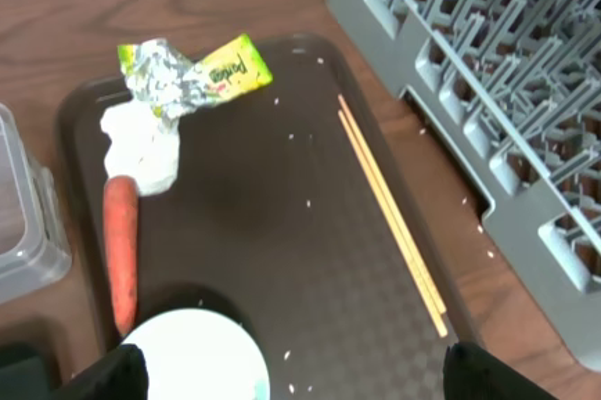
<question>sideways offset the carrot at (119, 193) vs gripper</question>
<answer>15.4 centimeters to the left</answer>
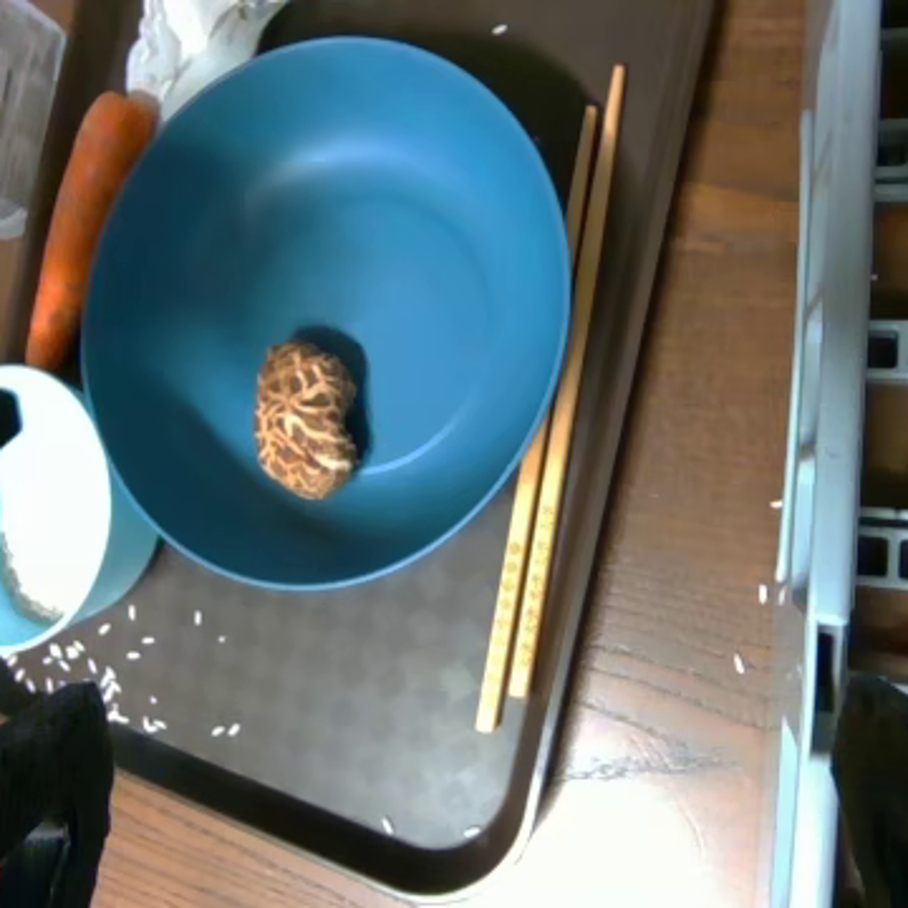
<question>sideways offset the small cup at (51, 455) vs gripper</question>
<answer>19.4 centimeters to the left</answer>
